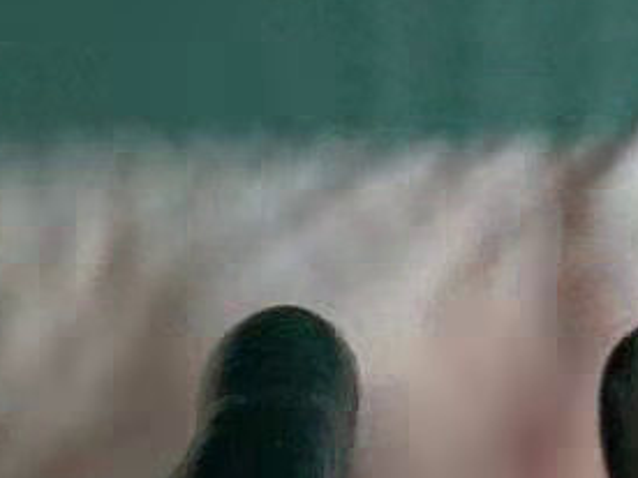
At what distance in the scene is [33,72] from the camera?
0.293 m

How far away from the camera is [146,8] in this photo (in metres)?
0.312

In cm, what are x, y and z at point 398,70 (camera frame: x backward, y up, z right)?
(-30.0, 5.3, 2.6)

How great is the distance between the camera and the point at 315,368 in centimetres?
8.8

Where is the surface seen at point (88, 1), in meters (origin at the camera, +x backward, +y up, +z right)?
(-0.313, 0.075, -0.072)

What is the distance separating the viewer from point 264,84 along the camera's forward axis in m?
0.294

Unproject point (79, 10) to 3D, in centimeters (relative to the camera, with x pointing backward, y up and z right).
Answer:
(-31.0, 7.2, -7.4)

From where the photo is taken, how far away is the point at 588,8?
32.3 centimetres

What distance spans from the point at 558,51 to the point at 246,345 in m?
0.243

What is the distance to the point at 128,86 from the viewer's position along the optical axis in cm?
29.0

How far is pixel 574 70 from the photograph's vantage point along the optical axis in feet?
0.999

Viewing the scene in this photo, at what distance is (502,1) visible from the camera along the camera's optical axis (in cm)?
32.2

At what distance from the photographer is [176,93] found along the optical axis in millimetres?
290
